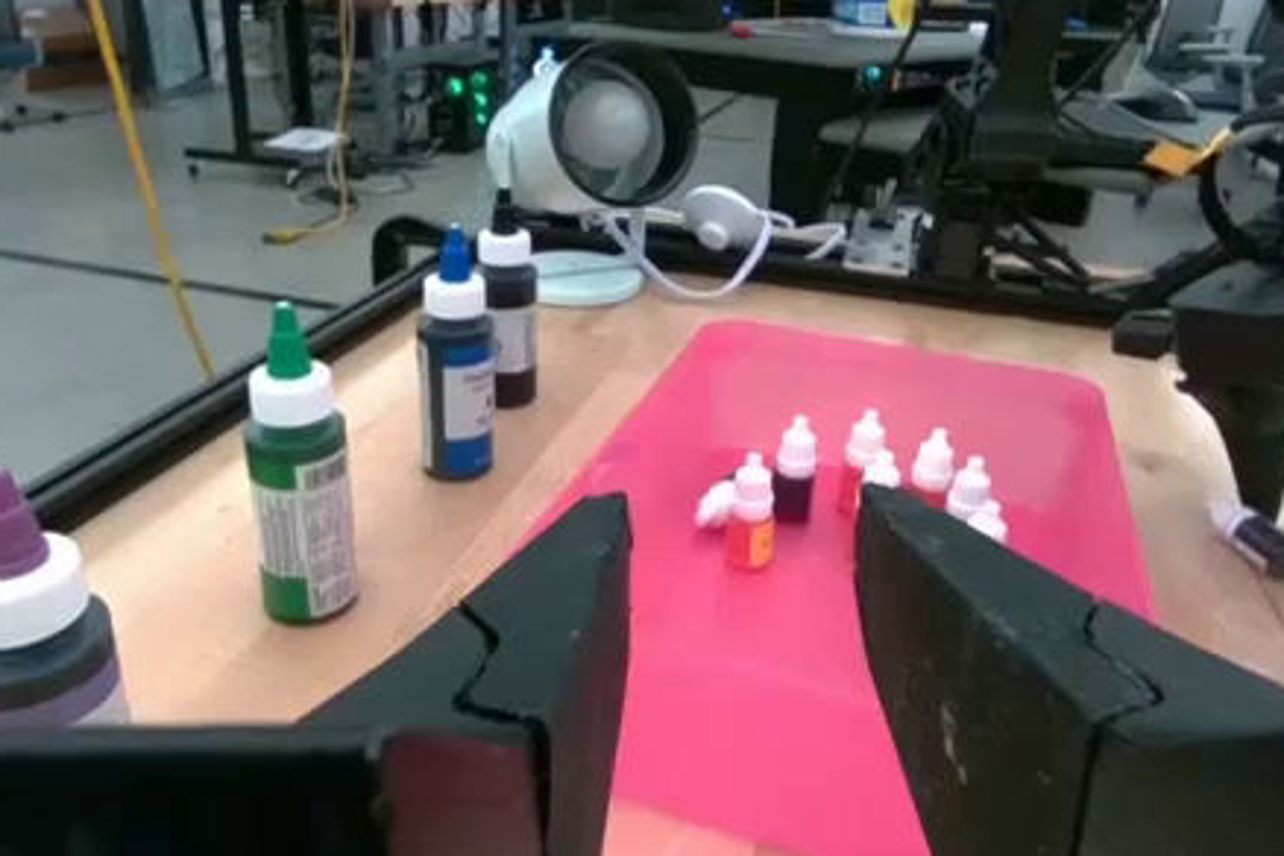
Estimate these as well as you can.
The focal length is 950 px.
If the robot grabbed at the view's centre and missed the green-capped bottle at pixel (297, 423), which way should the next attempt move, right or left? Answer: Left.
Of the right or left border of the picture, which does the green-capped bottle at pixel (297, 423) sit nearer to? Answer: Left.
